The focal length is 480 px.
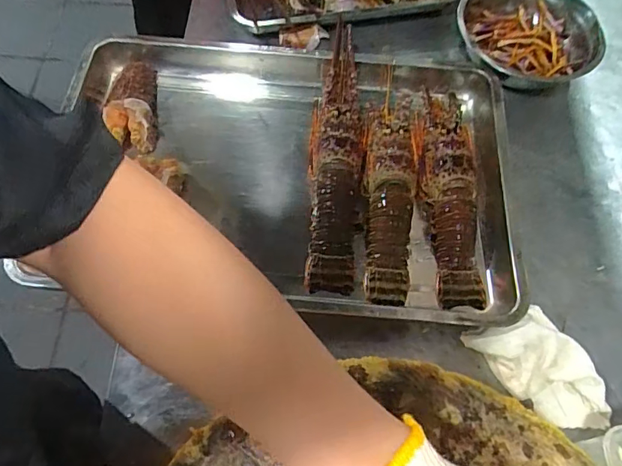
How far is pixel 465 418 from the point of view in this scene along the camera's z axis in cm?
38.7

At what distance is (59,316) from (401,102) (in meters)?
0.501

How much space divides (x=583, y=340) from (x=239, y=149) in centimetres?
49.0

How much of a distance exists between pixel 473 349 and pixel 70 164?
0.464 meters

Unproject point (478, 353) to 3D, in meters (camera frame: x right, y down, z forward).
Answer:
(0.190, 0.137, 0.547)

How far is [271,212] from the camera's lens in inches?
24.65

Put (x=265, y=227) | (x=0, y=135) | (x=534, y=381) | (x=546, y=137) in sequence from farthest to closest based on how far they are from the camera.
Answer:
(x=546, y=137)
(x=265, y=227)
(x=534, y=381)
(x=0, y=135)

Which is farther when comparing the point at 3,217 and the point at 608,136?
the point at 608,136

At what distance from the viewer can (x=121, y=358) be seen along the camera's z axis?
0.534 m

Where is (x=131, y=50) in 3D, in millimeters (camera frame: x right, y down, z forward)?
(-256, -260, 685)

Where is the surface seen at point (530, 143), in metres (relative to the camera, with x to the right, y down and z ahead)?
(0.306, -0.124, 0.671)

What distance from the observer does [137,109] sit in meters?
0.626

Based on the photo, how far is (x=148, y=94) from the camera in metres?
0.653

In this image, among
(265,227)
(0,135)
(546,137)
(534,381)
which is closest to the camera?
(0,135)

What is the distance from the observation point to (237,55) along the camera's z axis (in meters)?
0.675

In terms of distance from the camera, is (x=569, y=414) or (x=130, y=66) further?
(x=130, y=66)

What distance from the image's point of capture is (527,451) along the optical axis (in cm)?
37.8

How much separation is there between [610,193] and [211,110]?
21.95 inches

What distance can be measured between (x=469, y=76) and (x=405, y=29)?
0.136 meters

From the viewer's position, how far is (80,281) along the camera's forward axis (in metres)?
0.258

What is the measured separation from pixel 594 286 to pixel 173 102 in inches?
23.67

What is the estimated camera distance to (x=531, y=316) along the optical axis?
0.539 metres

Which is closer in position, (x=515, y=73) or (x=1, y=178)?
(x=1, y=178)
